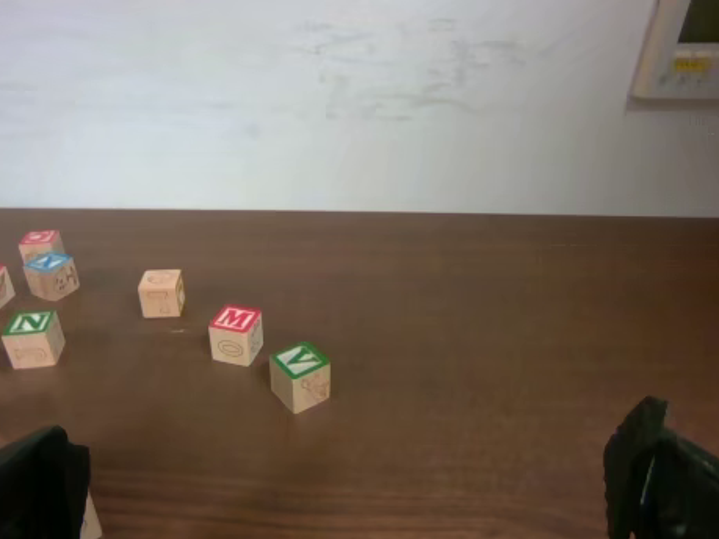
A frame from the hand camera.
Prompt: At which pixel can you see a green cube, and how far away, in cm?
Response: <299, 376>, 31.9 cm

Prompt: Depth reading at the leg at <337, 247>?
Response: I can't spot any leg.

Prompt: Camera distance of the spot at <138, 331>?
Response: I'd say 39.9 cm.

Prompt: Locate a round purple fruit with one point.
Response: I can't see the round purple fruit here.

